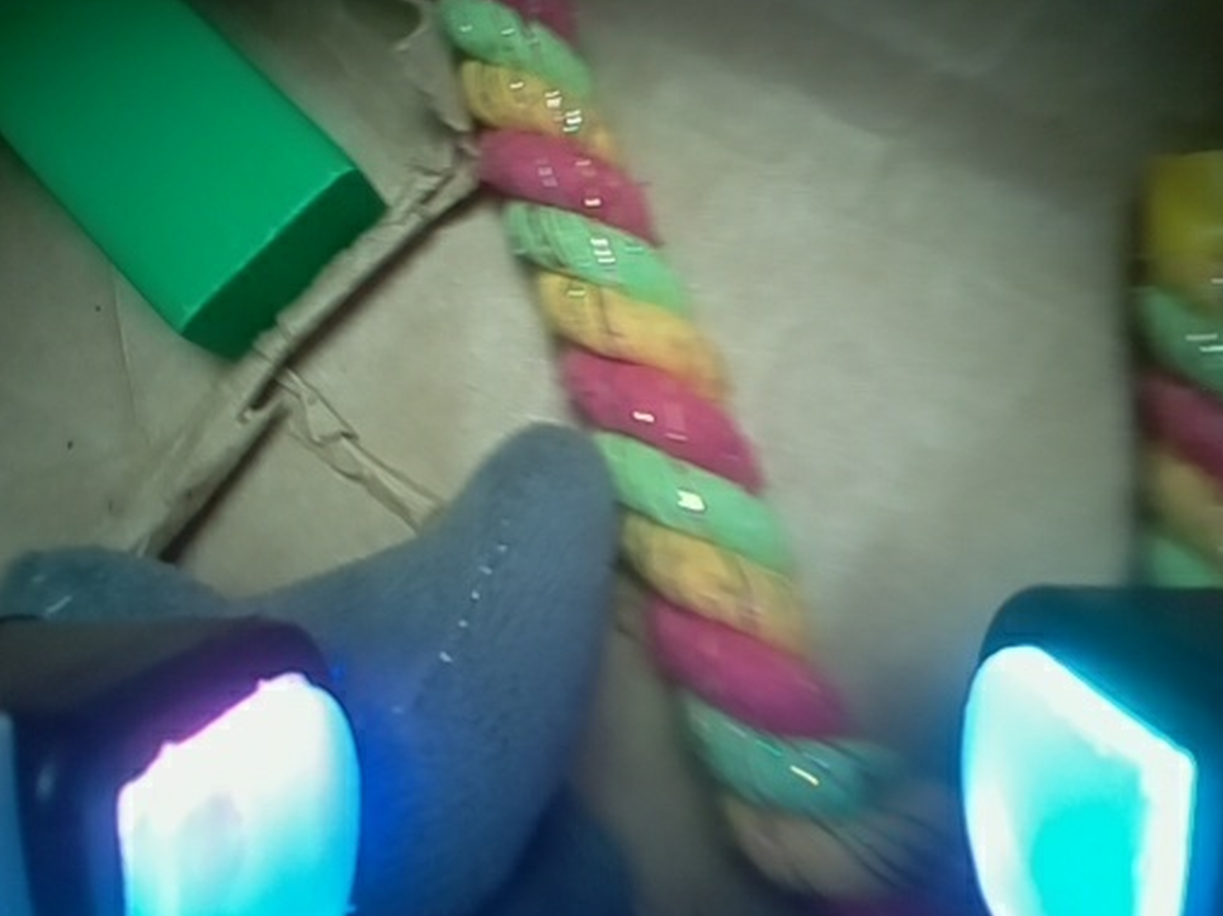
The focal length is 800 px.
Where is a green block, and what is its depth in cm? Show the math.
Pixel: (211, 192)
Edges: (70, 212), (233, 50)
Apparent size = sqrt((233 - 70)^2 + (212 - 50)^2) = 230 px
Physical size ≈ 2.9 cm
Distance from the camera = focal length * physical size / apparent size = 800 * 2.9 / 230 = 10.1 cm
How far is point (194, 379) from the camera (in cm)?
10.4
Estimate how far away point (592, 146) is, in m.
0.099
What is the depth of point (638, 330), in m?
0.092
